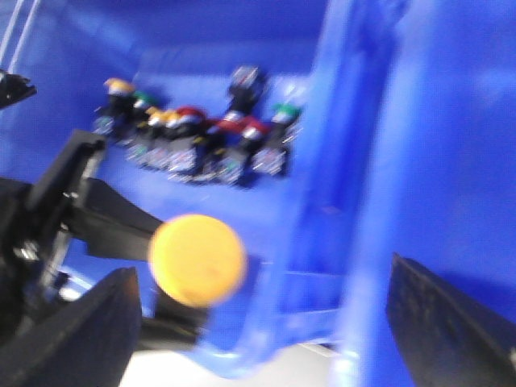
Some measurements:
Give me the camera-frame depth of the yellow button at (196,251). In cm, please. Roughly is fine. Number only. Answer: 17
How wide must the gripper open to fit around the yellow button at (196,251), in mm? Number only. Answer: 38
